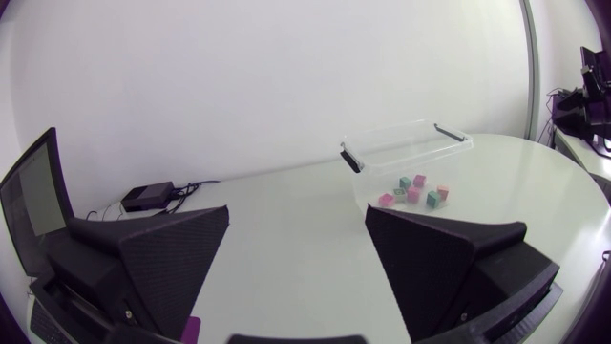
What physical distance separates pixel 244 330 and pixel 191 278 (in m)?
0.32

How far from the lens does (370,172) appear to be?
0.35 metres

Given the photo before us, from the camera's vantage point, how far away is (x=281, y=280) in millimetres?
366

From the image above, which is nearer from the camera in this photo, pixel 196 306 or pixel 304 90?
pixel 196 306

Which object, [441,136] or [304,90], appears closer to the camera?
[441,136]

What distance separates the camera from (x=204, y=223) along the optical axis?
7.8 cm

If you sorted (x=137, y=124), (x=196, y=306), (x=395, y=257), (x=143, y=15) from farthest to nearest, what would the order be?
(x=137, y=124), (x=143, y=15), (x=196, y=306), (x=395, y=257)

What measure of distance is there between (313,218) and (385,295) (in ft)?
0.90

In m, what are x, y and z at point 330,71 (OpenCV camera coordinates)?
(0.116, -0.287, 0.690)

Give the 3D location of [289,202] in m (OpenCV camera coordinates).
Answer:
(-0.020, 0.133, 0.613)

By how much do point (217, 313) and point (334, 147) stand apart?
2.157ft

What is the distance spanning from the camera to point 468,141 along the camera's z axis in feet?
1.16

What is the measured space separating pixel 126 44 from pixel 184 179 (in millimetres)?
637

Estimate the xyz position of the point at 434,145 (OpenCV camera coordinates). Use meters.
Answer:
(0.373, -0.027, 0.498)

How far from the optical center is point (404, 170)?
358mm

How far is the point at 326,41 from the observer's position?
25.56 inches

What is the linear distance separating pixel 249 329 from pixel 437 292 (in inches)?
14.01

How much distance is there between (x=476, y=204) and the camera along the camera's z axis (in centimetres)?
40.2

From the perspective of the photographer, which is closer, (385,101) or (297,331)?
(297,331)

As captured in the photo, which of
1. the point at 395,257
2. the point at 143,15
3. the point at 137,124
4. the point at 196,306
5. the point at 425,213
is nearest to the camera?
the point at 395,257

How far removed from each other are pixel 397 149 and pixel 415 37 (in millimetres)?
481

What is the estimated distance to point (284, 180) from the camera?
73.5 centimetres

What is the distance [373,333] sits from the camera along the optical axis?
0.23 metres
